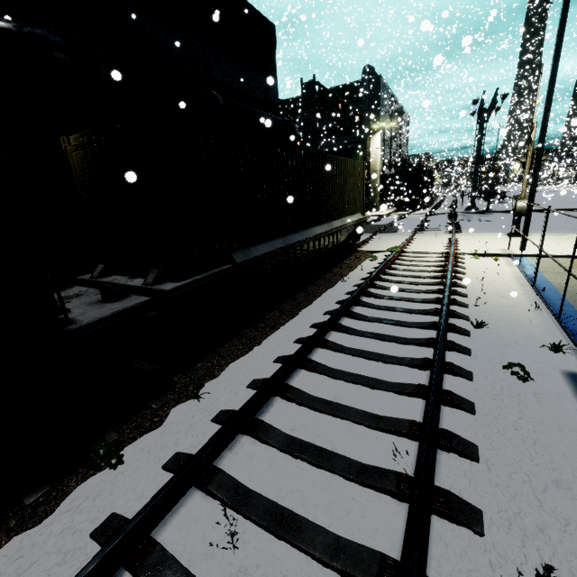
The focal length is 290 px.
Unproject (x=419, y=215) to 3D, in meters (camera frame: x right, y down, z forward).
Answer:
(13.37, -7.40, 29.41)

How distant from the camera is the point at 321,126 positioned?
37344 mm

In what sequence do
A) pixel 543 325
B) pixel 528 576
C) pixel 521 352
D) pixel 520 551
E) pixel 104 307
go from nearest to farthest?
pixel 528 576 → pixel 520 551 → pixel 104 307 → pixel 521 352 → pixel 543 325

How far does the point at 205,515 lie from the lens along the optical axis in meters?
2.69

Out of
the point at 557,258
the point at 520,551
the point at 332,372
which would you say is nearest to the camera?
the point at 520,551

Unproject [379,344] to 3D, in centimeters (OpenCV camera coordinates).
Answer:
(172, 107, 548)

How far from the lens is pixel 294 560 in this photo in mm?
2318

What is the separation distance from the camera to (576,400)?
12.8 ft

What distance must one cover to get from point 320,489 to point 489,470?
1.72 metres

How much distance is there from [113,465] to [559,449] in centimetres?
504

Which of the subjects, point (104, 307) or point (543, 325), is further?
point (543, 325)

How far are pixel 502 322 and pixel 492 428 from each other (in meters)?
3.62

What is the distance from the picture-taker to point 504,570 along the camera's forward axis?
2.20 metres

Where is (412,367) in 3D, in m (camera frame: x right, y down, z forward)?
(2.00, 1.27, 4.66)

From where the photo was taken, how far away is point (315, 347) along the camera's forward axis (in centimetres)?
530

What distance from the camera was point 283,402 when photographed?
4.08 m

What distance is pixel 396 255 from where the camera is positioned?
12109mm

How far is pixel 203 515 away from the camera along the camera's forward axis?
8.84 ft

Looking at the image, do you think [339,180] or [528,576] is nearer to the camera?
[528,576]

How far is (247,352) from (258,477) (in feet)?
9.40

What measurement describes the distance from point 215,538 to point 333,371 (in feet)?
8.79

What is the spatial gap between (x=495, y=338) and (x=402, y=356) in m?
2.05

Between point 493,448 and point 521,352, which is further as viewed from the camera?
point 521,352
